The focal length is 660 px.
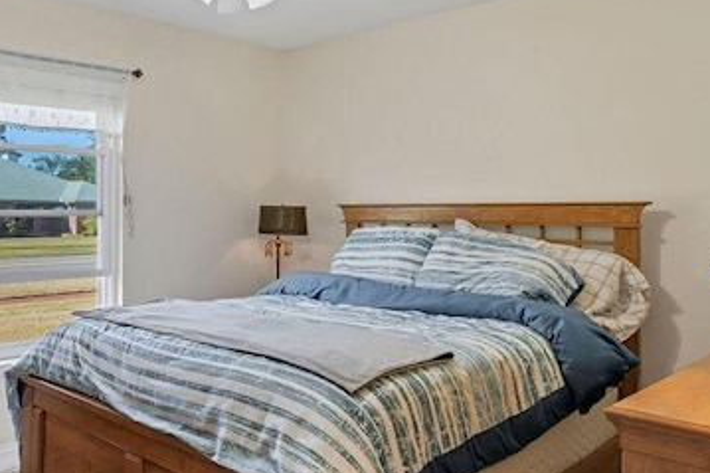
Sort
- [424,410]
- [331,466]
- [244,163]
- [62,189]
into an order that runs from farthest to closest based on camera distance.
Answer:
1. [244,163]
2. [62,189]
3. [424,410]
4. [331,466]

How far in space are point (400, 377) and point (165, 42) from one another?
113 inches

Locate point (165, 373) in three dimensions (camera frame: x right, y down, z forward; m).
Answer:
(-0.57, 0.41, 1.90)

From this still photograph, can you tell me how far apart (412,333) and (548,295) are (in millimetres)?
785

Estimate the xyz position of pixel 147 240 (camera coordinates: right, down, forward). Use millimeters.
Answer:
(-1255, 25, 3818)

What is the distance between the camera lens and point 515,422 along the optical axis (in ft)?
7.12

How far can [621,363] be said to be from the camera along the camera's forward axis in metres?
2.66

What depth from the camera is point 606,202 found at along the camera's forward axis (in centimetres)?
334

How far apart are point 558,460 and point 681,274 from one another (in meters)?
1.21

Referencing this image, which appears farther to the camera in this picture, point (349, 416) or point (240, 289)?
point (240, 289)

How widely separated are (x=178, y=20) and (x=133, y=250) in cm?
142

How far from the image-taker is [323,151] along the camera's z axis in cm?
451

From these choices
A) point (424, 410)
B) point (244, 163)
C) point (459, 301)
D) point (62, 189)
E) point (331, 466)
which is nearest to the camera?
point (331, 466)

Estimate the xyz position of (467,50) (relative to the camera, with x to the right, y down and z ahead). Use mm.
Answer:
(627, -1070, 3867)

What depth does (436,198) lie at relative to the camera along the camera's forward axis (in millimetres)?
3999

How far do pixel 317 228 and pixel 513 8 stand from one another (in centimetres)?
183

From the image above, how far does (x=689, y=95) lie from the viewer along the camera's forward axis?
10.6 ft

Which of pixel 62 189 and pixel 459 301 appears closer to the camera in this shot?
pixel 459 301

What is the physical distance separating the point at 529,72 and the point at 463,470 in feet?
7.87

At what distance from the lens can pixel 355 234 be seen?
12.4ft

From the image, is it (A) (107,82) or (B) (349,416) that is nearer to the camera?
(B) (349,416)

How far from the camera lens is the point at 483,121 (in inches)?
151

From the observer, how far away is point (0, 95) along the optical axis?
121 inches
